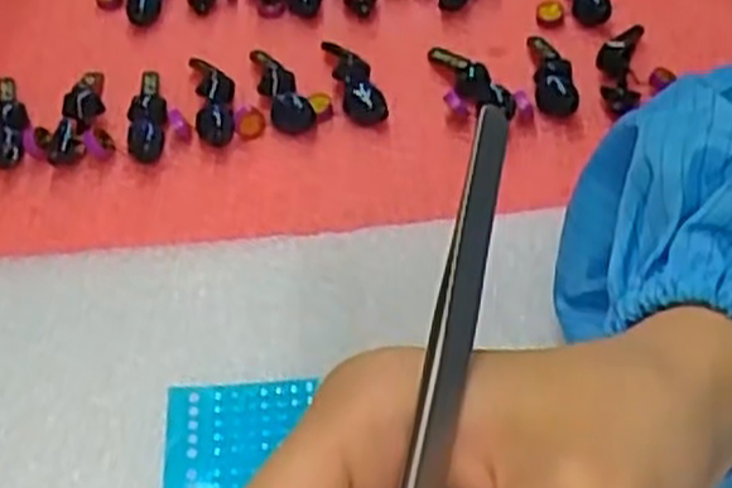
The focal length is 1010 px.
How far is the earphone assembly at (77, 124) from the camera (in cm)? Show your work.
Endpoints: (103, 74), (53, 165)
Physical span ~ 4.0 cm
Span in pixels = sqrt((103 - 53)**2 + (165 - 74)**2) = 104 px
Depth = focal length * physical span / span in pixels = 1010 * 4.0 / 104 = 38.8 cm
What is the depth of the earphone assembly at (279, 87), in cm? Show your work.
Endpoints: (253, 50), (303, 134)
Physical span ~ 3.8 cm
Span in pixels = sqrt((303 - 253)**2 + (134 - 50)**2) = 98 px
Depth = focal length * physical span / span in pixels = 1010 * 3.8 / 98 = 39.2 cm
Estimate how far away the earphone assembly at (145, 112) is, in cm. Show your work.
Endpoints: (148, 70), (146, 164)
Physical span ~ 3.6 cm
Span in pixels = sqrt((148 - 146)**2 + (164 - 70)**2) = 94 px
Depth = focal length * physical span / span in pixels = 1010 * 3.6 / 94 = 38.7 cm
